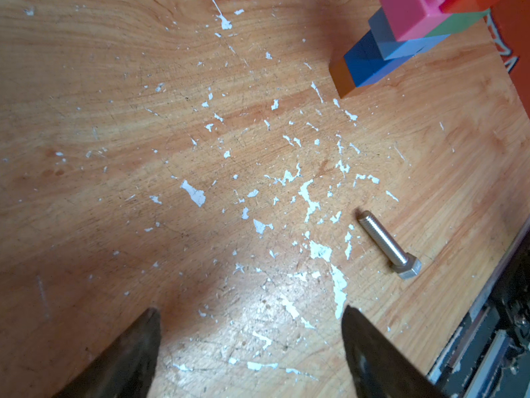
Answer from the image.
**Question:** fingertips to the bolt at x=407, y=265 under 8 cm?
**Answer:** No.

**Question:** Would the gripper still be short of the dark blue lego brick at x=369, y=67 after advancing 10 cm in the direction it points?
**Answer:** Yes.

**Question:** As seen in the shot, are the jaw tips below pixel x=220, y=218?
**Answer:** Yes.

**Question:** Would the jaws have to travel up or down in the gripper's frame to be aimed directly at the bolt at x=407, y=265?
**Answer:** Down.

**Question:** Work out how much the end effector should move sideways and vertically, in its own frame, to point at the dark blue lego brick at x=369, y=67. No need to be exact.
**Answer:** 11 cm right, 9 cm up.

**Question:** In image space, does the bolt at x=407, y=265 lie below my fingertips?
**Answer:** No.

